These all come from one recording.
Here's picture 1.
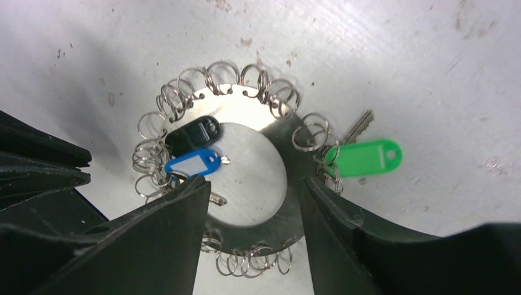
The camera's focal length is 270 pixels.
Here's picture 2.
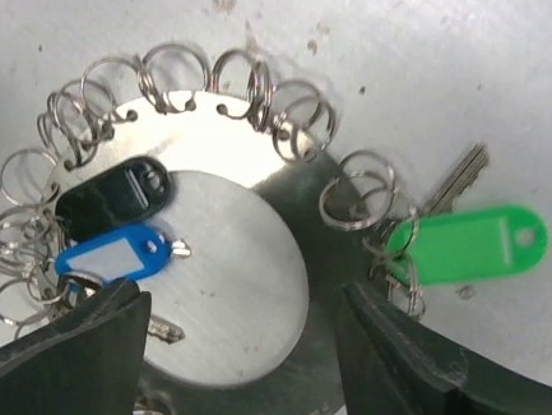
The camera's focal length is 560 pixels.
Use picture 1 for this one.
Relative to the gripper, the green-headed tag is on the right.
